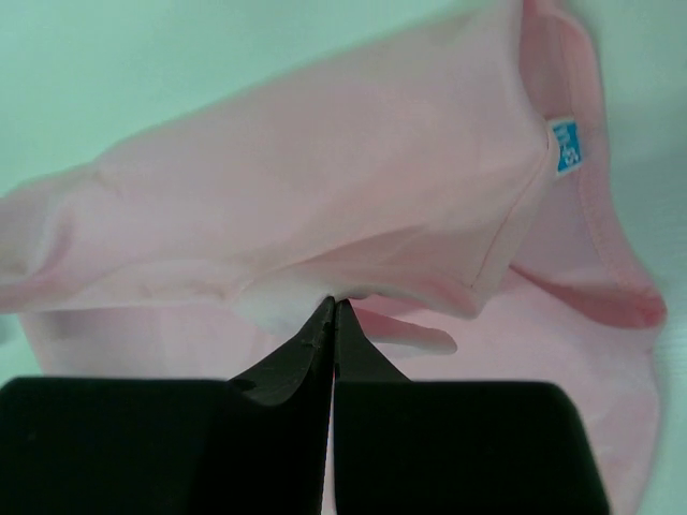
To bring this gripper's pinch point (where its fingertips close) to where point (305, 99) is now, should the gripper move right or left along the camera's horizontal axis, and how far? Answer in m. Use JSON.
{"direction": "left", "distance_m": 0.022}

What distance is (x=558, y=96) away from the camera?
0.191m

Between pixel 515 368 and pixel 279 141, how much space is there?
195 mm

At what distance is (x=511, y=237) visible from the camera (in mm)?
216

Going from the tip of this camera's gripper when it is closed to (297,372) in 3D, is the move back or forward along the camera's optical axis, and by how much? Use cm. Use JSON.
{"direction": "back", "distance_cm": 6.6}

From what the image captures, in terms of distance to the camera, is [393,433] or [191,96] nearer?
[393,433]

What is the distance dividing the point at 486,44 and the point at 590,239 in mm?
105

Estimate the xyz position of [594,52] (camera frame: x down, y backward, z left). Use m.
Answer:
(-0.088, -0.181, -0.105)

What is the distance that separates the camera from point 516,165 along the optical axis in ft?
0.678

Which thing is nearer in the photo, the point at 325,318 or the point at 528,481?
the point at 528,481

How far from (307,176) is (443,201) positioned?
0.087m

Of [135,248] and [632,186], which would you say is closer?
[632,186]

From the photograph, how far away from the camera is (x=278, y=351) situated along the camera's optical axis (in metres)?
0.097

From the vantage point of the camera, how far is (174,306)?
0.338 metres

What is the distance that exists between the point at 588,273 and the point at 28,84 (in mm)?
455

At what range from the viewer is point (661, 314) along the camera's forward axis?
0.195 meters

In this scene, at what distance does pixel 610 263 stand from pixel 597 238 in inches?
0.53

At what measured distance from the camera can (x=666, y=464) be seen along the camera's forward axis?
21.0 centimetres

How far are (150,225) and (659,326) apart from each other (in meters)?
0.323

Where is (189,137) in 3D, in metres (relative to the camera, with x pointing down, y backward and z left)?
(-0.082, -0.296, 0.115)

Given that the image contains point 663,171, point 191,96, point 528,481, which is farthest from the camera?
point 191,96

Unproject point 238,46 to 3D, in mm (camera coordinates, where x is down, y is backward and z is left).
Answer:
(-128, -258, 71)

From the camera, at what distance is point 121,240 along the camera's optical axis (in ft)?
1.096

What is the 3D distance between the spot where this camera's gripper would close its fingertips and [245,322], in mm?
175

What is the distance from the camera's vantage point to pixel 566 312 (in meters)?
0.214

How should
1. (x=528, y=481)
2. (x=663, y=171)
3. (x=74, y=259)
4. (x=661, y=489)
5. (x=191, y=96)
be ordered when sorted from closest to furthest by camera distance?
1. (x=528, y=481)
2. (x=663, y=171)
3. (x=661, y=489)
4. (x=191, y=96)
5. (x=74, y=259)

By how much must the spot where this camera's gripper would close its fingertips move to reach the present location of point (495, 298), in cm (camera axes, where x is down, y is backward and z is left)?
(0.5, -7.9, -8.3)
